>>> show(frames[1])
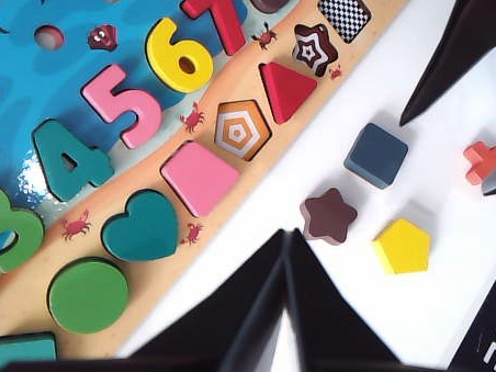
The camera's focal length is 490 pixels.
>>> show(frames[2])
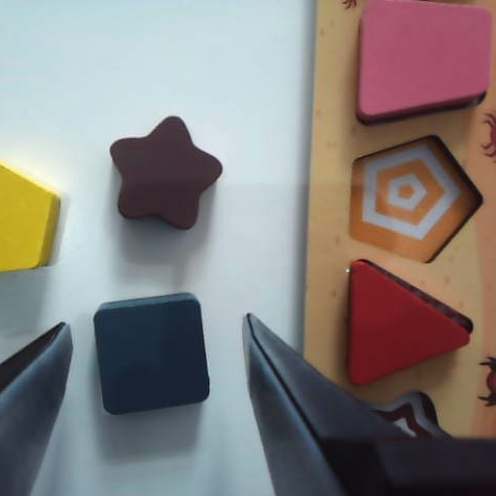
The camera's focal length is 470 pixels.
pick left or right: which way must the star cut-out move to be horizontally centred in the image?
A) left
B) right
B
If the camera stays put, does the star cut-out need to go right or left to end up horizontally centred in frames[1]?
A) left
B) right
A
